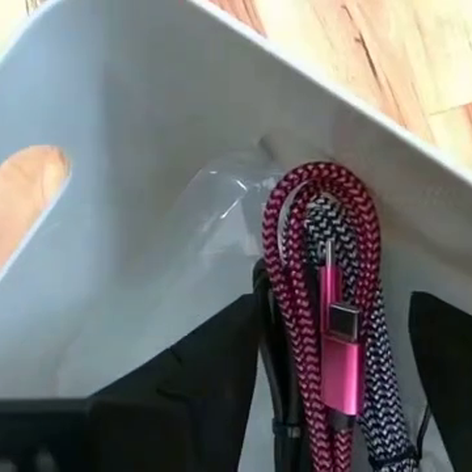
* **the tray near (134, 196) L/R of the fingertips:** left
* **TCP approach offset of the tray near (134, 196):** 7 cm
